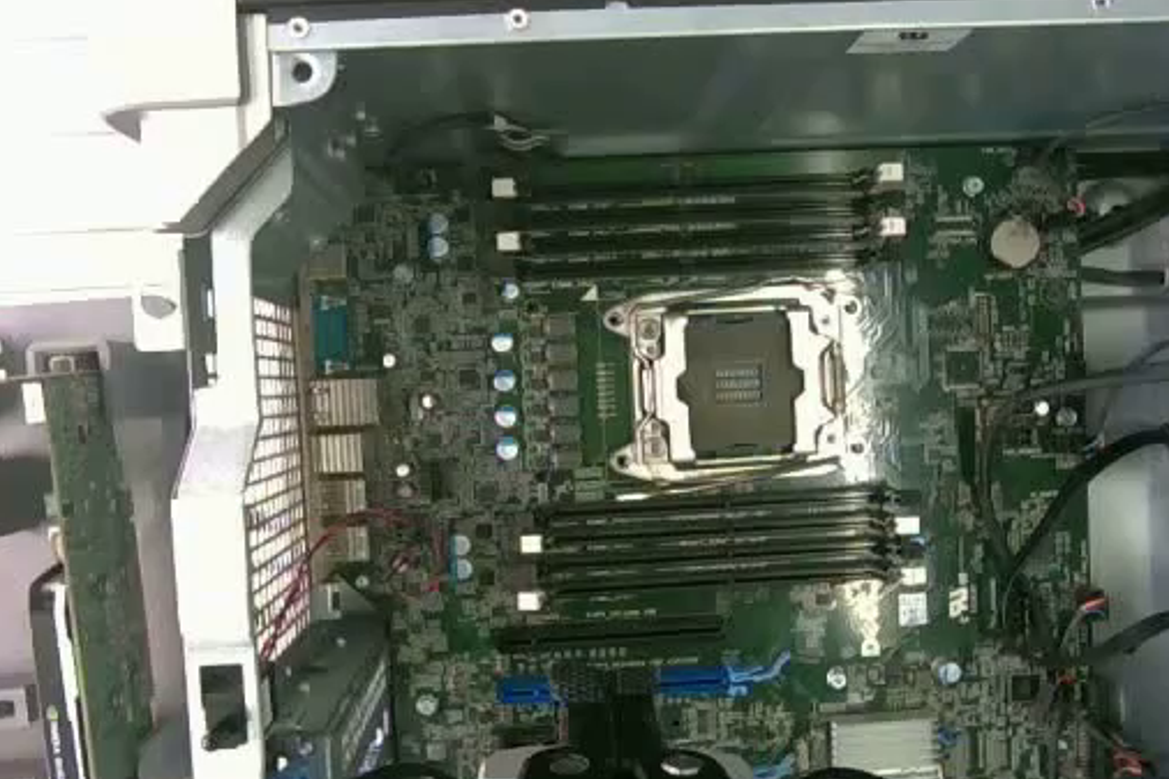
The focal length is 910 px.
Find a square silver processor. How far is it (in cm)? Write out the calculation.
Location: (740, 377)
Opposite edges: (633, 387), (855, 373)
Size in pixels = √((855 - 633)² + (387 - 373)²) = 222 px
Physical size ≈ 8.9 cm
Distance = focal length · physical size / size in pixels = 910 · 8.9 / 222 = 36.5 cm
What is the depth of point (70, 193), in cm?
37.1
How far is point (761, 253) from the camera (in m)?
0.36
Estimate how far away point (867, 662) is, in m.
0.37
